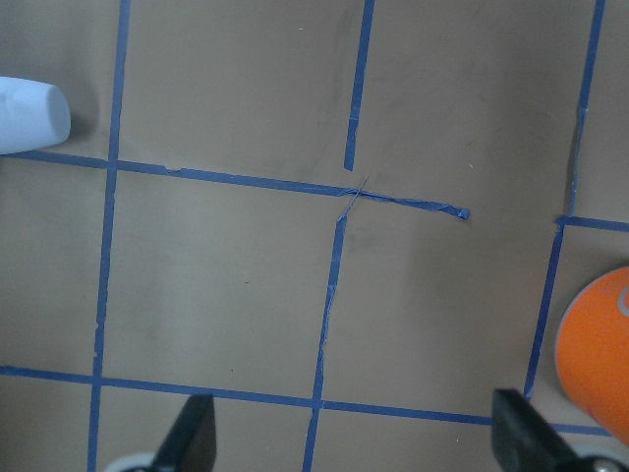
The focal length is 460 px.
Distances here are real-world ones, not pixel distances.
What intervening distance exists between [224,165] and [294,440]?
1.041ft

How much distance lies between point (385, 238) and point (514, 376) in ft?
0.716

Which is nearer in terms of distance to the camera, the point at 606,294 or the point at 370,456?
the point at 606,294

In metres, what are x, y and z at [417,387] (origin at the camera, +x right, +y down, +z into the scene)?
(0.115, 0.170, 0.516)

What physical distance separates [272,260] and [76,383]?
259 mm

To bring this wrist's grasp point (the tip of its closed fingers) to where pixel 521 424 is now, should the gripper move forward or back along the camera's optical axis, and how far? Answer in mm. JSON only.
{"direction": "back", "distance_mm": 36}

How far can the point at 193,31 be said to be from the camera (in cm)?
45.9

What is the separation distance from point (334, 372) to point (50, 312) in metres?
0.317

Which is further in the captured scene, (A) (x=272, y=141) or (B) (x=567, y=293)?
(B) (x=567, y=293)

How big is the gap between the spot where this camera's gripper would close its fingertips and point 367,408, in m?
0.385

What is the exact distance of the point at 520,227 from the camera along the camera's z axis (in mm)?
495

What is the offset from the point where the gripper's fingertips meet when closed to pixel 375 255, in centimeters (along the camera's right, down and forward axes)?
(5.3, -3.9, 33.4)

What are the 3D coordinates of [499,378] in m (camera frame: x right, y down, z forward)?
(0.209, 0.160, 0.517)

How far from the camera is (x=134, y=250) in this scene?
487 mm

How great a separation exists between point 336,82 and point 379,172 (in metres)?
0.103

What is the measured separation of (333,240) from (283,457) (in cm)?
25.8

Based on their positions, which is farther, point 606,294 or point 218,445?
point 218,445

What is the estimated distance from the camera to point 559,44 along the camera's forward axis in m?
0.471

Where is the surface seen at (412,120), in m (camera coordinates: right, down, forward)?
(0.101, -0.122, 0.477)

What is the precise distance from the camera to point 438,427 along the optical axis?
1.716ft

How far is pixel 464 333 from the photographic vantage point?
50.9 cm

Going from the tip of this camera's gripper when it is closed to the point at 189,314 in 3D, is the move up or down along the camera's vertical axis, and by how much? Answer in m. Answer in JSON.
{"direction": "down", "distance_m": 0.026}

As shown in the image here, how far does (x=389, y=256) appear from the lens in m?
0.495

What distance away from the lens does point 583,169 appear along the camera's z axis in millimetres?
489

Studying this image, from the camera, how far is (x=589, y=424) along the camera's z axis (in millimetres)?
528
